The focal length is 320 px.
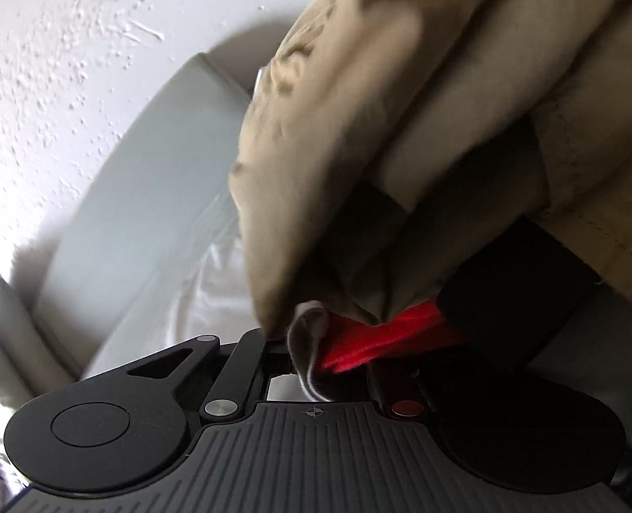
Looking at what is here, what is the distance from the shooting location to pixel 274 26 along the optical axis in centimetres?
51.8

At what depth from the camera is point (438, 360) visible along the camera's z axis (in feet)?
0.246

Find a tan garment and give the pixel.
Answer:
(396,126)

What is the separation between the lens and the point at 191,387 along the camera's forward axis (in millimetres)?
69

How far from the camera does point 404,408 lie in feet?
0.190

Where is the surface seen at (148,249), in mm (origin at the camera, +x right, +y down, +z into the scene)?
(-330, -12, 564)

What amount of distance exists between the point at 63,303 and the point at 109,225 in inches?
11.87

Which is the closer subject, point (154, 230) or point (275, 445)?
point (275, 445)

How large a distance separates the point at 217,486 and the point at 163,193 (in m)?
0.580

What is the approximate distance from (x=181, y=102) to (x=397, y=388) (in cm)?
57.6

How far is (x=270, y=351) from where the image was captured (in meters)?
0.088

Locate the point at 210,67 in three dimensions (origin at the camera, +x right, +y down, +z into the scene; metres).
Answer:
(-0.185, -0.328, 0.460)

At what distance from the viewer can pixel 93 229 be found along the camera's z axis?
566 millimetres

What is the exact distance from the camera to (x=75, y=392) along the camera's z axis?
5.3 centimetres

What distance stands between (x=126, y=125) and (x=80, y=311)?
0.461 m

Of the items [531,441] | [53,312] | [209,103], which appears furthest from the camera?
[53,312]

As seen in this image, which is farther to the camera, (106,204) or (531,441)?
(106,204)

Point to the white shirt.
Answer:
(306,338)

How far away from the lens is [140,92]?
0.530m
